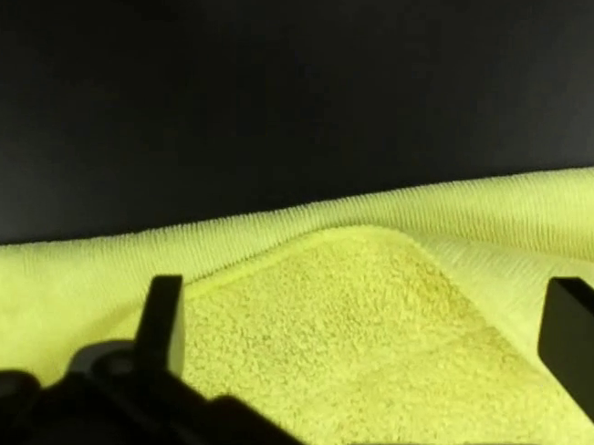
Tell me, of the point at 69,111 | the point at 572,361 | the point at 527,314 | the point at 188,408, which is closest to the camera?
the point at 188,408

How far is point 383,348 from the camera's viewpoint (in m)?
0.26

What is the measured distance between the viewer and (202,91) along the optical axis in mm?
256

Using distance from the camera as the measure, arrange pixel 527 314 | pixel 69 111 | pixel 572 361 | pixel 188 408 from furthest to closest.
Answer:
pixel 69 111, pixel 527 314, pixel 572 361, pixel 188 408

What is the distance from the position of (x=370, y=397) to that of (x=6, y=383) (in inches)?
7.00

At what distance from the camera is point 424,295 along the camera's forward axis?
25.5 centimetres

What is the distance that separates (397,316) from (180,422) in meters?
0.17

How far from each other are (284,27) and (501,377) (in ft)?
0.52

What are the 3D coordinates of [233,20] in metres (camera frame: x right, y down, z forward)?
(-0.025, -0.078, 0.254)

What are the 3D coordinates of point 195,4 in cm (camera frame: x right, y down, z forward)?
(-3.9, -8.4, 25.3)

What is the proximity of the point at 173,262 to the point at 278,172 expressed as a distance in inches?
2.09

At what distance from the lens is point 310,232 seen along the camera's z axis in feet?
0.82

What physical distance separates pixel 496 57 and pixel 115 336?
0.591 ft

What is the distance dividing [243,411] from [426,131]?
0.602 feet

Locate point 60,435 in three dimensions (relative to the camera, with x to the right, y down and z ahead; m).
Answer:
(-0.039, 0.035, 0.108)

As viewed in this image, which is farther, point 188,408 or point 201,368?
point 201,368

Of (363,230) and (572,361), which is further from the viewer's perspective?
(363,230)

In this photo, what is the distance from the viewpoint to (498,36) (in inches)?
10.09

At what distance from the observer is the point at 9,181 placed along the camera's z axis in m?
0.26

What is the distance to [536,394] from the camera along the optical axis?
0.873 feet

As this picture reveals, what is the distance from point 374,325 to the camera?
0.839ft

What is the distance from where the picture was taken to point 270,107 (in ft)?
0.84
